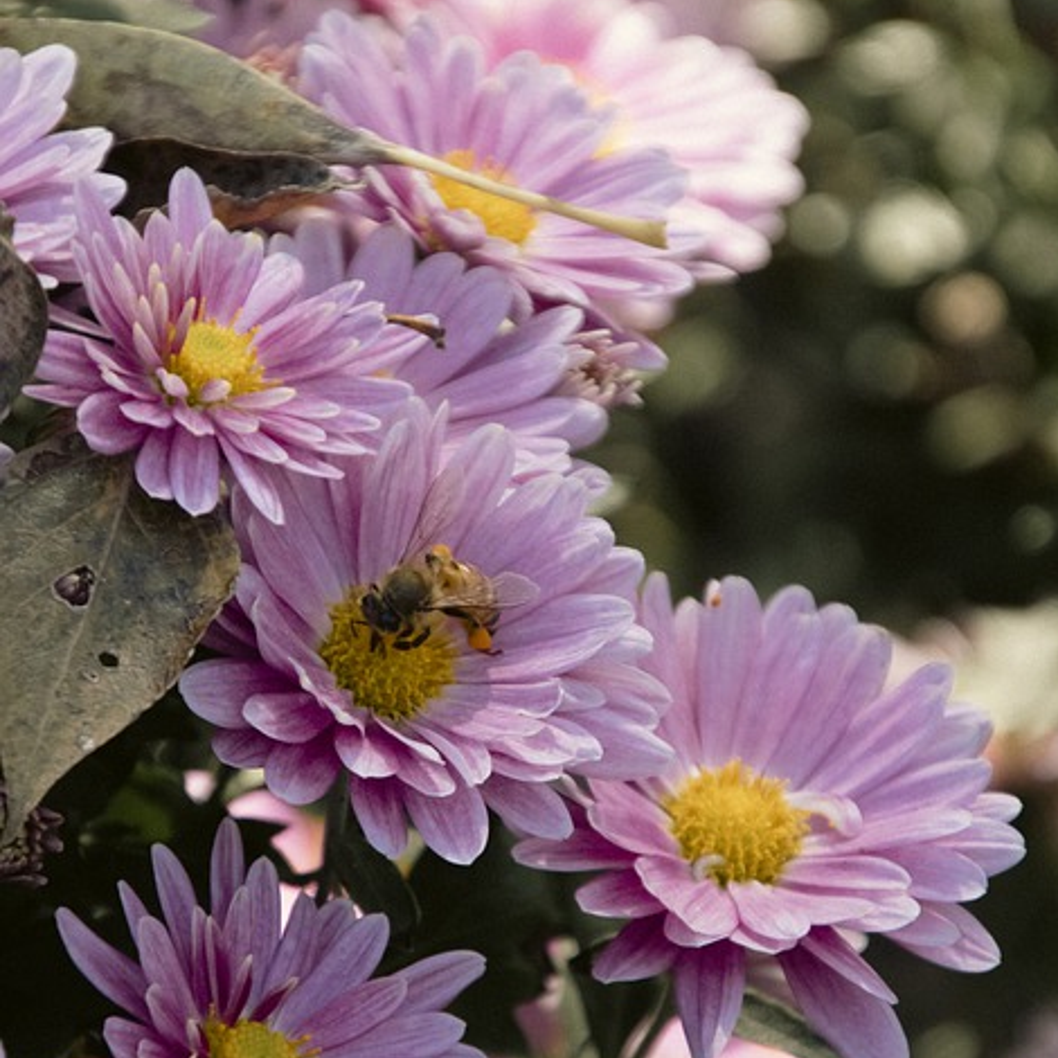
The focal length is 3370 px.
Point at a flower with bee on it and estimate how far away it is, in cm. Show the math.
Pixel: (428, 640)
Edges: (212, 635), (640, 653)
Apparent span = √((640 - 212)² + (653 - 635)²) = 428 px
Real span ≈ 3.3 cm
Depth = focal length · real span / apparent span = 3370 · 3.3 / 428 = 26.0 cm
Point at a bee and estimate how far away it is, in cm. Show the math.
Pixel: (440, 597)
Edges: (359, 606), (536, 590)
Apparent span = √((536 - 359)² + (606 - 590)²) = 178 px
Real span ≈ 1.4 cm
Depth = focal length · real span / apparent span = 3370 · 1.4 / 178 = 26.5 cm
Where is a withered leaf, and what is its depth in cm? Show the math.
Pixel: (223, 178)
Edges: (106, 167), (341, 187)
Apparent span = √((341 - 106)² + (187 - 167)²) = 236 px
Real span ≈ 1.9 cm
Depth = focal length · real span / apparent span = 3370 · 1.9 / 236 = 27.1 cm
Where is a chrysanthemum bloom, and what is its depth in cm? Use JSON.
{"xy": [793, 820], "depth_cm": 28.3}
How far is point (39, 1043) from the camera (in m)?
0.262
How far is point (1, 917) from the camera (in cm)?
26.9
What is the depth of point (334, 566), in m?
0.265
